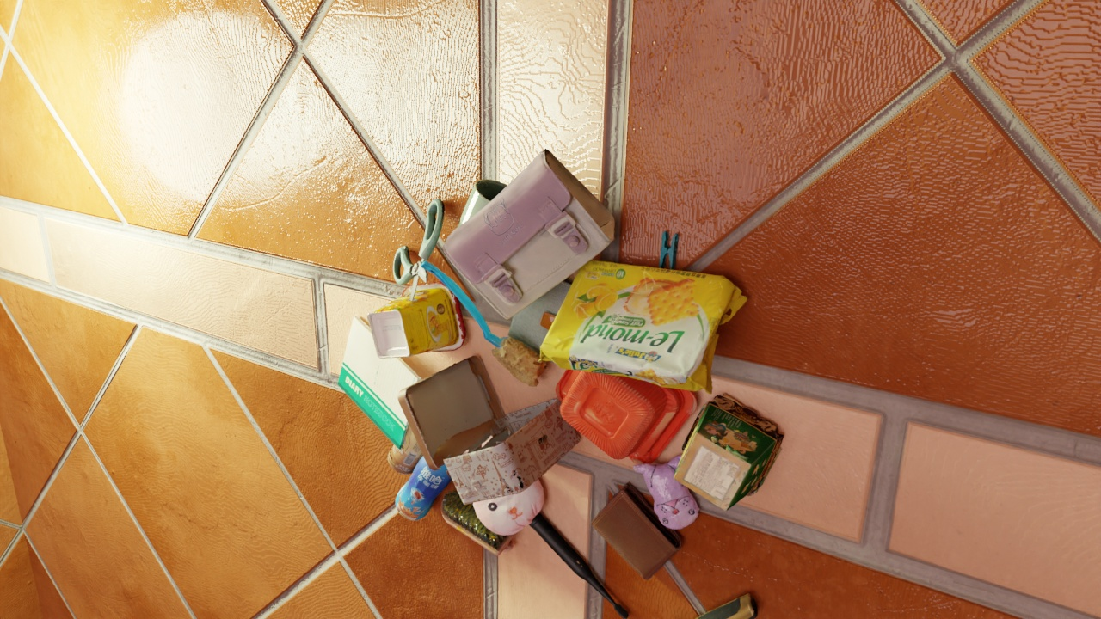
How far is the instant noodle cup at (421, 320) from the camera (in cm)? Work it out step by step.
Endpoints: (367, 320), (463, 320)
Physical size ≈ 15.3 cm
Size in the image = 463 - 367 = 96 px
Focal length ≈ 790 px
Depth = focal length · physical size / size in the image = 790 · 15.3 / 96 = 125.9 cm
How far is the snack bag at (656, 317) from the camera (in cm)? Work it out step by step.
Endpoints: (541, 354), (746, 299)
Physical size ≈ 27.6 cm
Size in the image = √((746 - 541)² + (354 - 299)²) = 212 px
Depth = focal length · physical size / size in the image = 790 · 27.6 / 212 = 102.8 cm
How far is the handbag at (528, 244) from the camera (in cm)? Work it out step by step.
Endpoints: (473, 293), (589, 190)
Physical size ≈ 20.9 cm
Size in the image = √((589 - 473)² + (293 - 190)²) = 155 px
Depth = focal length · physical size / size in the image = 790 · 20.9 / 155 = 106.5 cm
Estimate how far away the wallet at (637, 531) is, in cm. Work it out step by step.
Endpoints: (609, 499), (670, 559)
Physical size ≈ 12.9 cm
Size in the image = √((670 - 609)² + (559 - 499)²) = 86 px
Depth = focal length · physical size / size in the image = 790 · 12.9 / 86 = 118.5 cm
